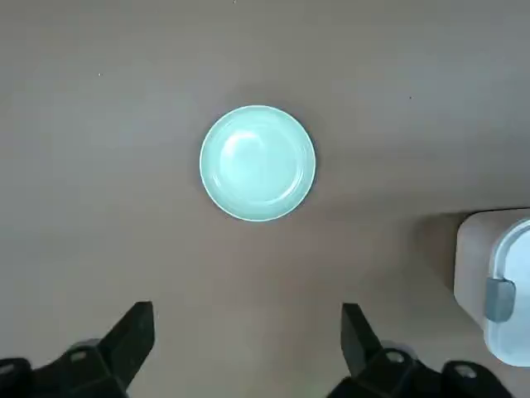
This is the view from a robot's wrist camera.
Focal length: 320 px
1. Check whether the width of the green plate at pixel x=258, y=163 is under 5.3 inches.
No
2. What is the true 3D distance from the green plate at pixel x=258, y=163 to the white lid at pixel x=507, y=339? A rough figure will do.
Straight line: 19 inches.
